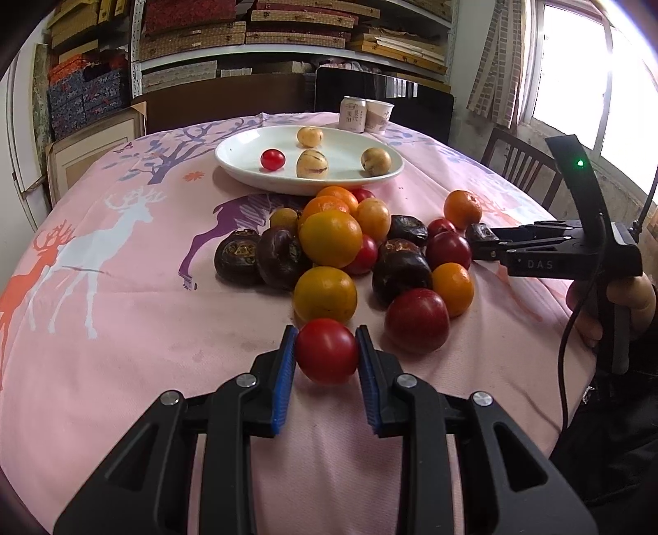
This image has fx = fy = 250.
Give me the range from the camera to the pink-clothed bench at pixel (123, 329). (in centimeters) The depth is 12.5 centimeters.
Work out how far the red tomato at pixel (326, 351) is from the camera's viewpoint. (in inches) About 4.1 inches.
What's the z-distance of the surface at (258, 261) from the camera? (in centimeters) The surface at (258, 261) sits about 15.3 centimeters away.
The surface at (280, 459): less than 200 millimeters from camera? yes
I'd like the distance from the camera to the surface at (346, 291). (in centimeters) Close to 13.8 centimeters.
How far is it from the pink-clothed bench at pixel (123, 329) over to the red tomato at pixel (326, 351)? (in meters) It comes to 0.136 meters.
